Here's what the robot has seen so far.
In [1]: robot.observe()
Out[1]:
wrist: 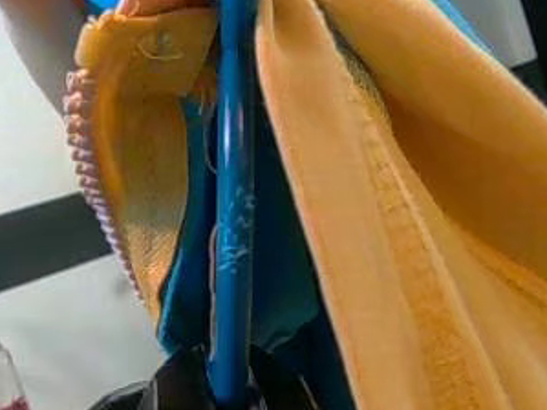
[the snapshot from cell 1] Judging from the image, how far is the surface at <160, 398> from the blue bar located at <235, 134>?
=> 3.4 cm
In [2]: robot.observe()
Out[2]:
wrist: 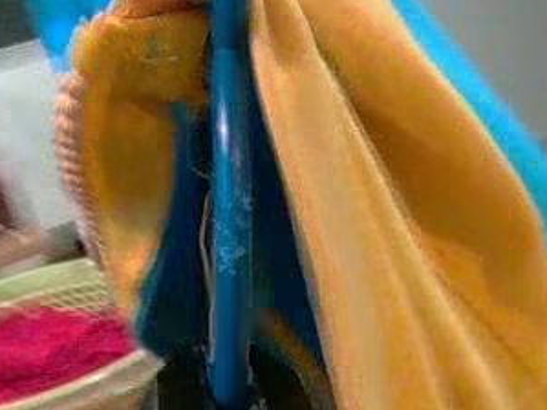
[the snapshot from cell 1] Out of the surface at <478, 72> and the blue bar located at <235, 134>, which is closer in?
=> the blue bar located at <235, 134>
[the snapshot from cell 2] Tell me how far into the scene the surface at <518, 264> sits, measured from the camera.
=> 13.0 cm
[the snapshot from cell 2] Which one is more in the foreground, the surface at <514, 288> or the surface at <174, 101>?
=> the surface at <174, 101>
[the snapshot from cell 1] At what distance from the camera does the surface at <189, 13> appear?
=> 10.3 cm
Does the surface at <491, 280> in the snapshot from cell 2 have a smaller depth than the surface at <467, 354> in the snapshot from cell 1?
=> no
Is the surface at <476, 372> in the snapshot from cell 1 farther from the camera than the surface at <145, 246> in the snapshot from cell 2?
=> no
